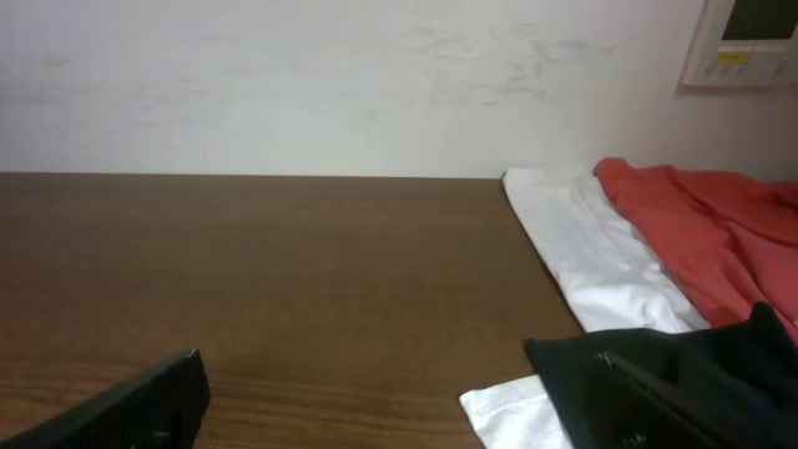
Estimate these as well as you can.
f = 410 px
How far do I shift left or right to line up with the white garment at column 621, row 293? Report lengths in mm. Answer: 204 right
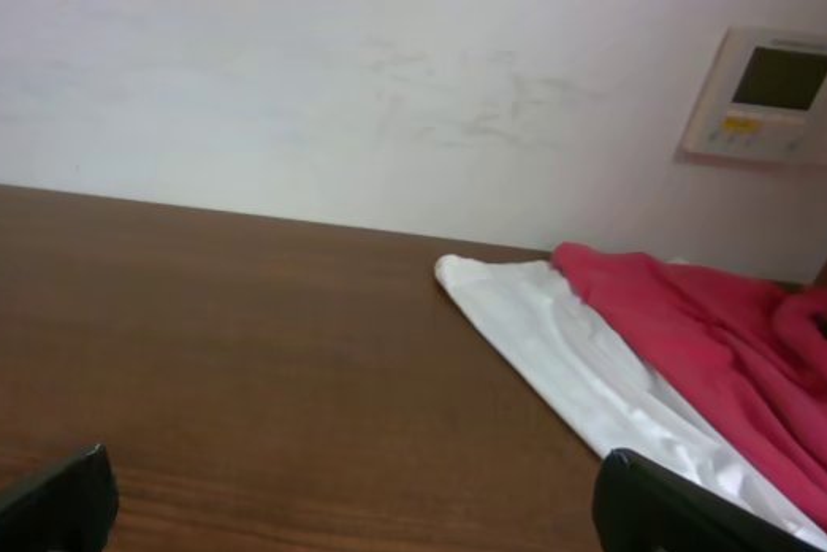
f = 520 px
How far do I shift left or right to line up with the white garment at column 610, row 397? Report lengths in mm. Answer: 189 right
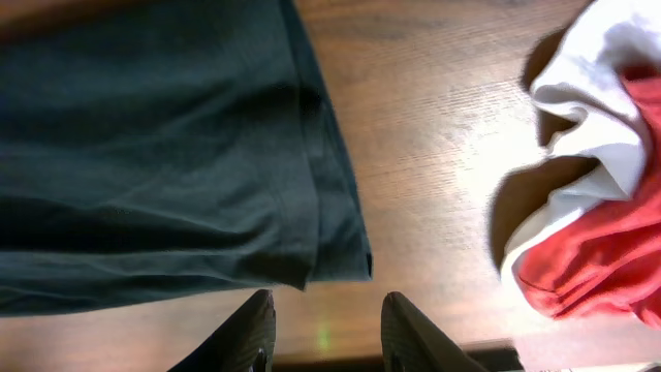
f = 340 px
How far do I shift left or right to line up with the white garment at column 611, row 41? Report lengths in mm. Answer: 121 right
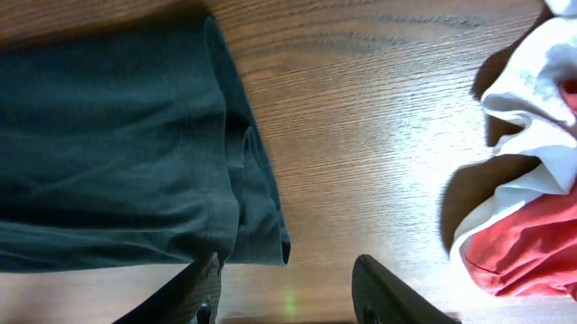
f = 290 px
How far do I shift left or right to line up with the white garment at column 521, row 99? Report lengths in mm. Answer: 122 right
